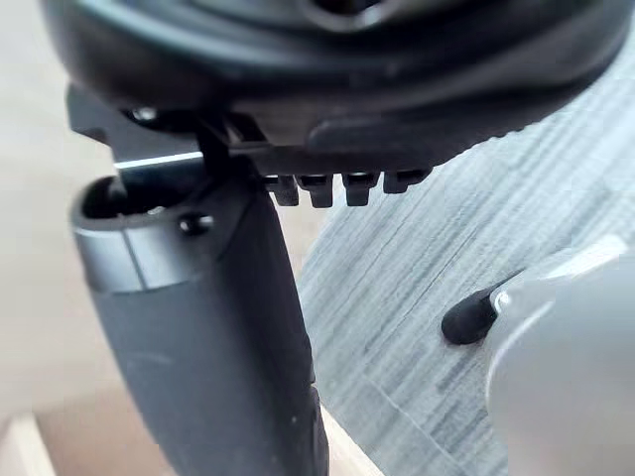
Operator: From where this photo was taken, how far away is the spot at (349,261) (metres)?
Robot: 0.629
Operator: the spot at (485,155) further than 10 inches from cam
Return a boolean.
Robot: true
